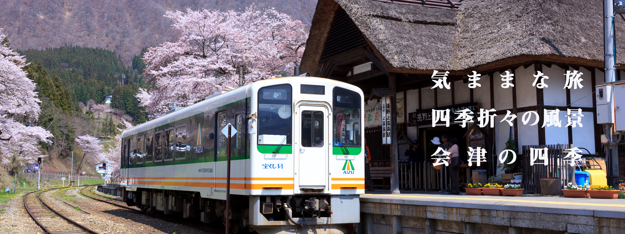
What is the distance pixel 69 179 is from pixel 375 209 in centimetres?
6116

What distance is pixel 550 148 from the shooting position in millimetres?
10531

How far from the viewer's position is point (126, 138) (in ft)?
57.5

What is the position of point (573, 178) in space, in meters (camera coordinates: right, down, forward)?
(5.12, 1.21, 10.26)

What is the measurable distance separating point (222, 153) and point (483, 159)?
6.54 meters

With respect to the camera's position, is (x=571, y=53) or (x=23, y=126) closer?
(x=571, y=53)

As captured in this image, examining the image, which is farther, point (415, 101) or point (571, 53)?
point (415, 101)

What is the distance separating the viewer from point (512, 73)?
1219 cm

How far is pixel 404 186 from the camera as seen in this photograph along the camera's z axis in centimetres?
1420

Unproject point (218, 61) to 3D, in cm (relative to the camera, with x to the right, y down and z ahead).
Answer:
(-424, -248, 2324)

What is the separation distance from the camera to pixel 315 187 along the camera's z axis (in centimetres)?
867

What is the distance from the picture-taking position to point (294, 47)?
1013 inches

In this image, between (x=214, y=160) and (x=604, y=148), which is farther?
(x=604, y=148)

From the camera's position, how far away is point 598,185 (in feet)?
33.4

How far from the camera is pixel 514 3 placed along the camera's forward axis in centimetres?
1269

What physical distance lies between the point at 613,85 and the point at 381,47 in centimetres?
468

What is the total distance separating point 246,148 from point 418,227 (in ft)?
10.2

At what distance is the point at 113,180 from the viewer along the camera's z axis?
4865cm

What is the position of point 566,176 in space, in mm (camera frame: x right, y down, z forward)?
(5014, 1163, 10290)

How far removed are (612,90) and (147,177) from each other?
1159 centimetres

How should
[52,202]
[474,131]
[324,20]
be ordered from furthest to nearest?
1. [52,202]
2. [324,20]
3. [474,131]

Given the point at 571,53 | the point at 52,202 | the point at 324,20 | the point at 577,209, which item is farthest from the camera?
the point at 52,202

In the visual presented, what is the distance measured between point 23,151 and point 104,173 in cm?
2639
